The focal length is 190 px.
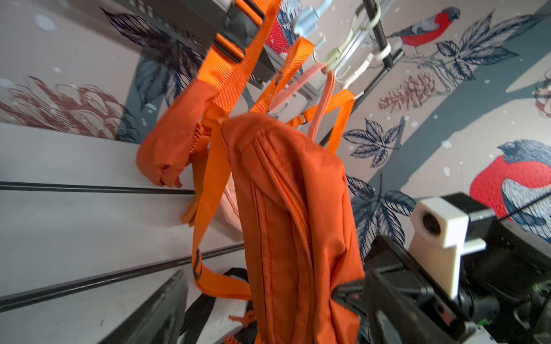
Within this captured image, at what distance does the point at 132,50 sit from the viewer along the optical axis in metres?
0.47

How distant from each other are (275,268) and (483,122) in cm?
71.2

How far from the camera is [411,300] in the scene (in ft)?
0.57

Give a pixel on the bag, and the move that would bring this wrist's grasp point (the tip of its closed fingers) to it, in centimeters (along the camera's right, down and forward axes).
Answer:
[292,223], offset (1.6, -0.4, 8.0)

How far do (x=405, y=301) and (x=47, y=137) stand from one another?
0.66 m

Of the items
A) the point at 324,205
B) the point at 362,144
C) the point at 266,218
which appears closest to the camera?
the point at 324,205

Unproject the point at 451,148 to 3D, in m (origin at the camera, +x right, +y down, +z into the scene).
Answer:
(0.531, -0.055, 0.576)

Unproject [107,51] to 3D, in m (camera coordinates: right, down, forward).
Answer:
(-0.382, -0.251, 0.443)

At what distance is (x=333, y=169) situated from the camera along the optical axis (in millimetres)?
161

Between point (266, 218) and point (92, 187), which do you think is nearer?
point (266, 218)

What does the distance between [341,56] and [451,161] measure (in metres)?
0.48

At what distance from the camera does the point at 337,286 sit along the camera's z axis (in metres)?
0.17

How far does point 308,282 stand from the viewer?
0.563ft

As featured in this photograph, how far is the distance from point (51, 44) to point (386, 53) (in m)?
0.70

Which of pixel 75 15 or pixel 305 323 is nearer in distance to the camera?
pixel 305 323

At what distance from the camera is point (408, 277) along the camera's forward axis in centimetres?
18.5

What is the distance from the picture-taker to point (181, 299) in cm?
8.8

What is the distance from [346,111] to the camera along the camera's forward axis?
1.599 feet
